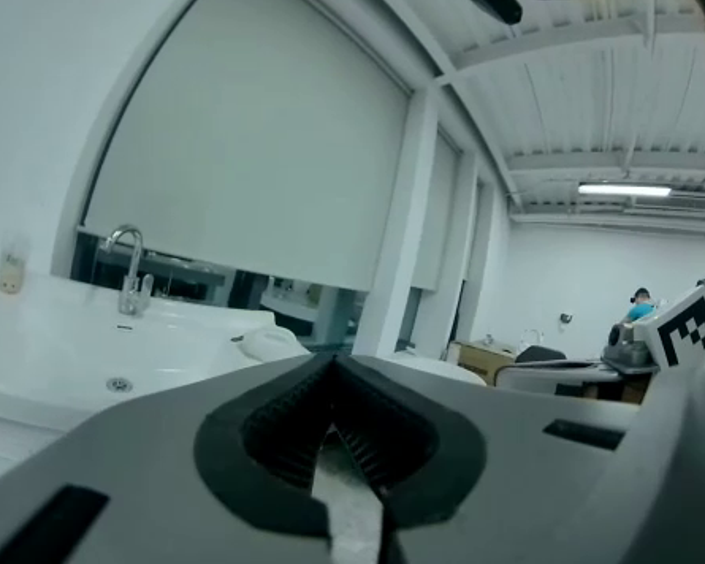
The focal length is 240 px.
What's the spatial distance between the spot at column 352, row 19 and the spot at column 311, row 76?
Options: 73.1 cm | 12.2 cm | 40.3 cm | 22.2 cm
40.3 cm
What's the spatial distance between the spot at column 387, row 175 and the spot at column 252, row 165?
Options: 57.8 cm | 213.9 cm | 111.2 cm | 411.2 cm
57.8 cm
What's the spatial distance between the spot at column 385, row 398 and the spot at column 335, row 268?
Options: 36.6 cm | 80.4 cm
80.4 cm
The spot at column 387, row 175 is it farther from camera than the spot at column 385, row 398?
Options: No | Yes
Yes
I want to know how far the spot at column 216, row 148 is from the camera.
Options: 13.2 cm | 49.6 cm | 25.6 cm | 96.2 cm
49.6 cm
Can you tell me which is farther away, the spot at column 252, row 165 or the spot at column 335, row 268?
Options: the spot at column 335, row 268 | the spot at column 252, row 165
the spot at column 335, row 268
Give the depth of the spot at column 311, row 76 relative to the camera.
Options: 59.1 cm | 39.8 cm
59.1 cm
what depth is the spot at column 352, row 19 at
Options: 35.4 cm | 11.9 cm | 60.9 cm | 20.5 cm
60.9 cm
